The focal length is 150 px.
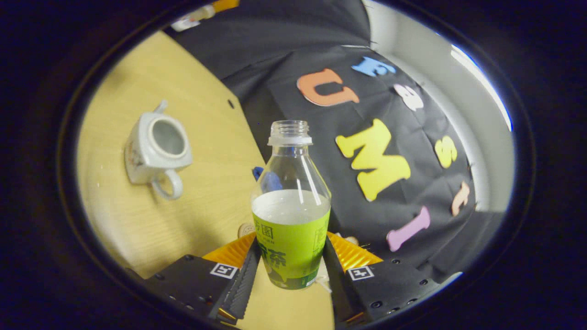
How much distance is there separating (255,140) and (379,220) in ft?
2.448

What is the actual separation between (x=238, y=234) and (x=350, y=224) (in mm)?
519

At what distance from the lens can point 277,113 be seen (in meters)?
0.704

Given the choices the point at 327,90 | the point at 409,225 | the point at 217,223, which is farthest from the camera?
the point at 327,90

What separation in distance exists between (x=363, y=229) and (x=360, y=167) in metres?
0.328

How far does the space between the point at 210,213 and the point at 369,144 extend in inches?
28.34

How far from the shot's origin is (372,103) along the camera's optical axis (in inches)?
27.66

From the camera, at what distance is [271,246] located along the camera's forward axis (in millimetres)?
95

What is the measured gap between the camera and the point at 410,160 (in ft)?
2.033

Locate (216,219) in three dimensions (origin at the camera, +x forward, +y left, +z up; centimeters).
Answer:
(19.5, 12.4, -9.1)

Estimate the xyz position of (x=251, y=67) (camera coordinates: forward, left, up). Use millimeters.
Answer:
(707, 279, 752)

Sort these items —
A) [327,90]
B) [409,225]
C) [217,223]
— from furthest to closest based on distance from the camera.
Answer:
1. [327,90]
2. [409,225]
3. [217,223]

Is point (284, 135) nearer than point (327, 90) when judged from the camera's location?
Yes

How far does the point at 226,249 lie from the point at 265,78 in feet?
3.222

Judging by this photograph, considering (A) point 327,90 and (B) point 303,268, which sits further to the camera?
(A) point 327,90

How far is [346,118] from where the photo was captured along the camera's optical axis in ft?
2.259

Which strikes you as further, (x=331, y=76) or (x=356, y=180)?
(x=331, y=76)

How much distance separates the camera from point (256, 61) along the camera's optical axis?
681 millimetres

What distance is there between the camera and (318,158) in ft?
2.144

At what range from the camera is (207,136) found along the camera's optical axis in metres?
0.300

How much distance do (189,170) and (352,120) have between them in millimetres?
742

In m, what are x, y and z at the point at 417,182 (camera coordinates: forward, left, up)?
(0.587, -0.665, -0.081)

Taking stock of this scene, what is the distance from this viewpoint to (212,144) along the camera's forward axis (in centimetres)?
30.3
